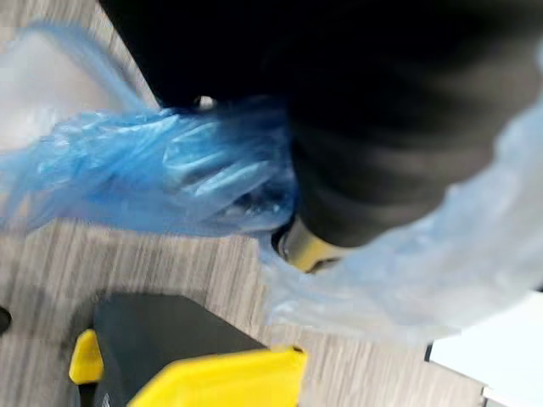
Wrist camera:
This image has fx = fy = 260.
Okay, how far behind the surface at (461, 177) does the surface at (84, 385) sit? Round it. Say it as you would aloud.
Answer: fifty centimetres
Okay, how far behind the surface at (337, 170) does the surface at (221, 142) sit? Round it. Say it as you would aloud.
Answer: three centimetres
Okay, how far behind the surface at (129, 223) does the surface at (321, 392) sit? Round it. Say it as you would aloud.
Answer: ninety-nine centimetres
